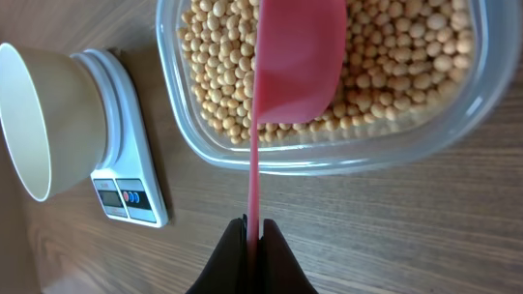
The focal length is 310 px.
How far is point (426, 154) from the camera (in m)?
0.105
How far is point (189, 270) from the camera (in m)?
0.350
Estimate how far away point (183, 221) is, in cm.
34.1
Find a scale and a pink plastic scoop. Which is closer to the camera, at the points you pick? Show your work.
Scale: at (125, 182), depth ≈ 37.1 cm
Pink plastic scoop: at (303, 14), depth ≈ 11.4 cm
Comparison: 11.4 < 37.1
Closer: pink plastic scoop
